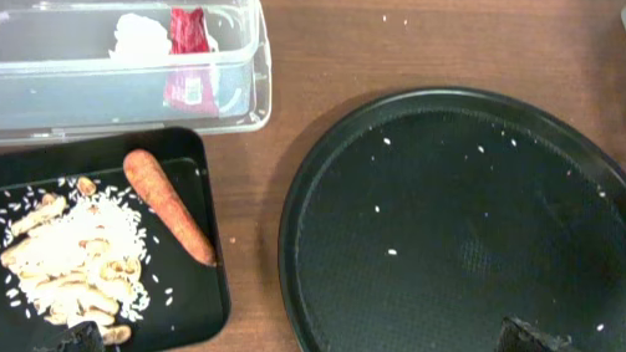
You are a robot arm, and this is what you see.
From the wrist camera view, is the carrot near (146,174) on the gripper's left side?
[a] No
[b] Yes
b
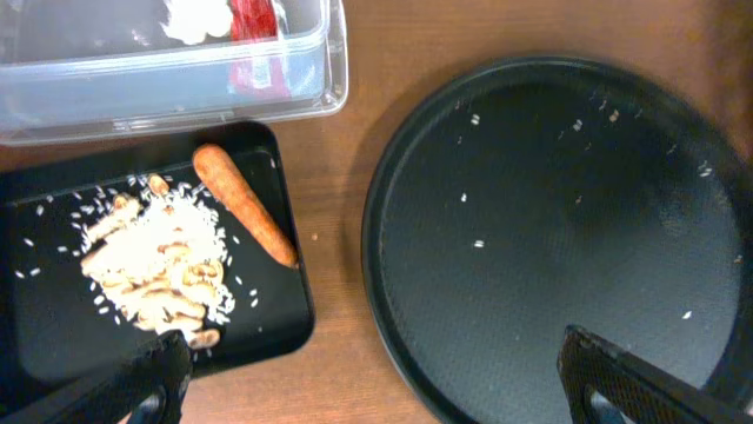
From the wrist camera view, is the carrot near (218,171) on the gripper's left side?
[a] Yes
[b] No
a
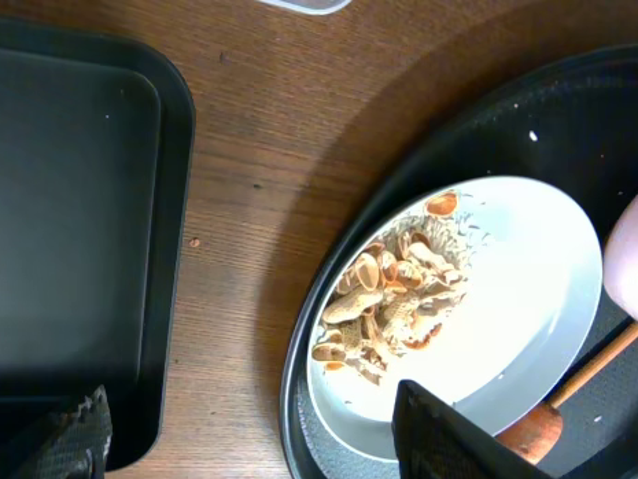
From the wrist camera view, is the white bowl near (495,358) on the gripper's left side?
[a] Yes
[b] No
b
